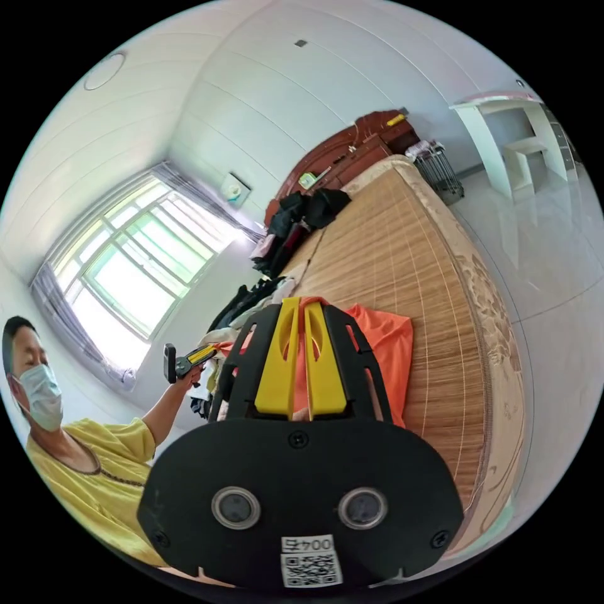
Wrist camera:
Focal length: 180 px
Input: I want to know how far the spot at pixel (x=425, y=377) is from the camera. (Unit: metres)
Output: Around 0.267 m
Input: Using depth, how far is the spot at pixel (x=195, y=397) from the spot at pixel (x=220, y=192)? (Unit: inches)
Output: Around 115.4 in
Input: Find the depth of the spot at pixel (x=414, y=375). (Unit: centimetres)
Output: Around 28.7 cm
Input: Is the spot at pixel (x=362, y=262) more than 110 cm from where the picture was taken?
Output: No
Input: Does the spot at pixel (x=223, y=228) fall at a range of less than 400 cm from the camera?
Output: Yes
